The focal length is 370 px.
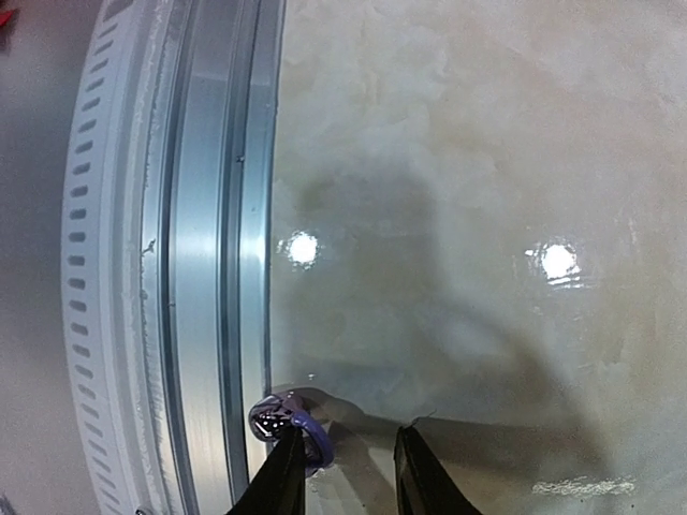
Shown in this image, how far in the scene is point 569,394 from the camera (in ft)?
0.269

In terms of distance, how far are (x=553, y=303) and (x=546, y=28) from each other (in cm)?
7.9

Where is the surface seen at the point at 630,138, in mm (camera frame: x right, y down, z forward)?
(78, -32, 76)

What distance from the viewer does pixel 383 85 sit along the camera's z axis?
9.8 cm

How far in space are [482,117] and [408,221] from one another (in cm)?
3.5

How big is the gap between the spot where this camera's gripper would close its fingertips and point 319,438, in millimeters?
10

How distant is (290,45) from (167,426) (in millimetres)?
151

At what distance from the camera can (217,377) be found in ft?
0.384

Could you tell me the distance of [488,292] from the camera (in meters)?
0.090

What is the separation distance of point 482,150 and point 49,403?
26.0cm

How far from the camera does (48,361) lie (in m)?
0.158

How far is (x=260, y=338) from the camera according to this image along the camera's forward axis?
11.1 cm

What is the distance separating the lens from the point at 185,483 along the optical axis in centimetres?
12.5

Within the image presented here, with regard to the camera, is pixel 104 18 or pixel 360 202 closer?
pixel 360 202

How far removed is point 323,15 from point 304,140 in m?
0.046

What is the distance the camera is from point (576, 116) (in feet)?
0.265

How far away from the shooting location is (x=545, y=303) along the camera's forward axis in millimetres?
85

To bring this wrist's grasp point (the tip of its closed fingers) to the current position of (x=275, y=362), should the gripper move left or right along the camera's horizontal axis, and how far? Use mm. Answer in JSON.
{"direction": "left", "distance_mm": 23}

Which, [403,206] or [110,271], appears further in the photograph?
[110,271]

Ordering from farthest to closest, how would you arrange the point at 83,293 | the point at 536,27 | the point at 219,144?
1. the point at 83,293
2. the point at 219,144
3. the point at 536,27

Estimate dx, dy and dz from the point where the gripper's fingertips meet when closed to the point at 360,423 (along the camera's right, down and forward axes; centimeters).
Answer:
(0.3, -0.3, 0.8)

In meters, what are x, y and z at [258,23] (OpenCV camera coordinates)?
(-0.032, -0.085, 0.112)

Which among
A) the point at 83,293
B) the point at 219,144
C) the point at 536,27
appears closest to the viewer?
the point at 536,27

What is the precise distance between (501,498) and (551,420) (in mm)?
30

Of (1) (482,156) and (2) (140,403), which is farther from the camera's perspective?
(2) (140,403)

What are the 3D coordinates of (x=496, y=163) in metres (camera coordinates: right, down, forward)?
(0.040, -0.024, 0.089)

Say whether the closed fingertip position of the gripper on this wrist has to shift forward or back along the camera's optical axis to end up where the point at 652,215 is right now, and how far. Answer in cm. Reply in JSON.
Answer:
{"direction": "back", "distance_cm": 1.9}
